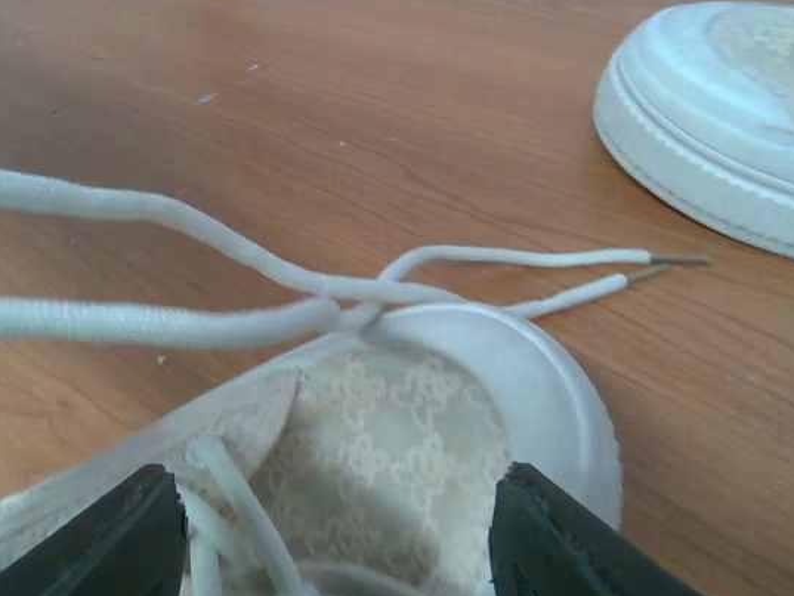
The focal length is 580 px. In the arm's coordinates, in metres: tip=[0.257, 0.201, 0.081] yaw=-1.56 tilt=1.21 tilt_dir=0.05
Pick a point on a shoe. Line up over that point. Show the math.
Shoe: at (698, 105)
Going straight down, the gripper lands at: (355, 572)
Offset right in the image ≈ 0.123 m
Offset up in the image ≈ 0.144 m
Image right, in the arm's axes = (cos(yaw), sin(yaw)) = (cos(-1.56), sin(-1.56)) = (0.011, -1.000)
Image up, in the arm's axes = (-sin(yaw), cos(yaw)) = (1.000, 0.011)
Move = offset right * image right + offset up * image up = 0.123 * (0.011, -1.000) + 0.144 * (1.000, 0.011) = (0.145, -0.121) m
Goal = tip + move = (0.257, 0.201) + (0.145, -0.121) = (0.402, 0.080) m
Length of the move = sqrt(0.145^2 + (-0.121)^2) = 0.189 m
Lined up already (within 0.02 m)? 0.189 >= 0.02, so no
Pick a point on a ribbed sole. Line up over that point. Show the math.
Ribbed sole: at (704, 184)
Going straight down, the gripper lands at: (355, 572)
Offset right in the image ≈ 0.125 m
Offset up in the image ≈ 0.128 m
Image right, in the arm's axes = (cos(yaw), sin(yaw)) = (cos(-1.56), sin(-1.56)) = (0.011, -1.000)
Image up, in the arm's axes = (-sin(yaw), cos(yaw)) = (1.000, 0.011)
Move = offset right * image right + offset up * image up = 0.125 * (0.011, -1.000) + 0.128 * (1.000, 0.011) = (0.129, -0.124) m
Goal = tip + move = (0.257, 0.201) + (0.129, -0.124) = (0.386, 0.077) m
Length of the move = sqrt(0.129^2 + (-0.124)^2) = 0.179 m
Lined up already (within 0.02 m)? 0.179 >= 0.02, so no
